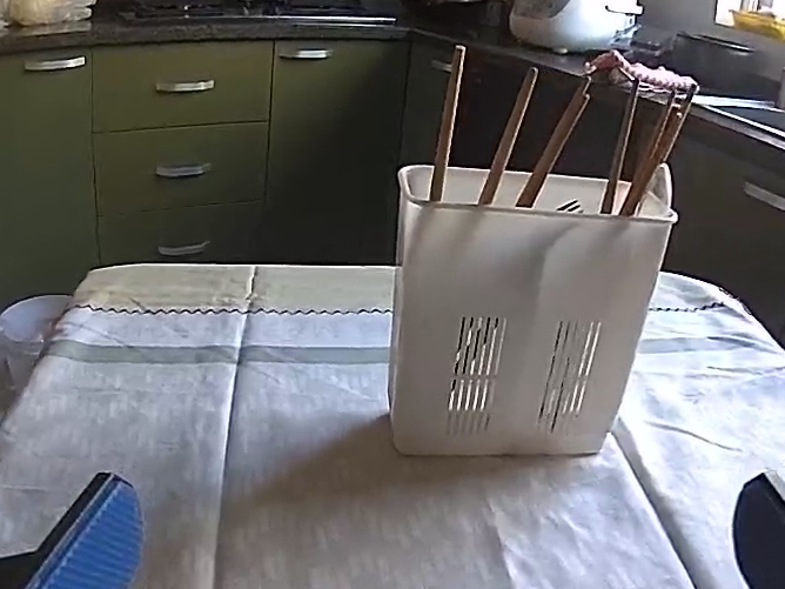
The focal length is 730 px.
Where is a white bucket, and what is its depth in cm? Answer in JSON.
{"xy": [27, 321], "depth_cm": 148.6}
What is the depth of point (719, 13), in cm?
170.1
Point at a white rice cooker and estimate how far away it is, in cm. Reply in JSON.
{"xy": [562, 8], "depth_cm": 164.5}
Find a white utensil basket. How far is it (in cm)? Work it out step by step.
Pixel: (523, 310)
Edges: (395, 310), (647, 311)
Size in pixels = √((647 - 395)² + (311 - 310)²) = 252 px
Physical size ≈ 13.8 cm
Distance = focal length × physical size / size in pixels = 730 × 13.8 / 252 = 40.0 cm
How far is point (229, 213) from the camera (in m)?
1.906
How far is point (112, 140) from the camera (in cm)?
164.8
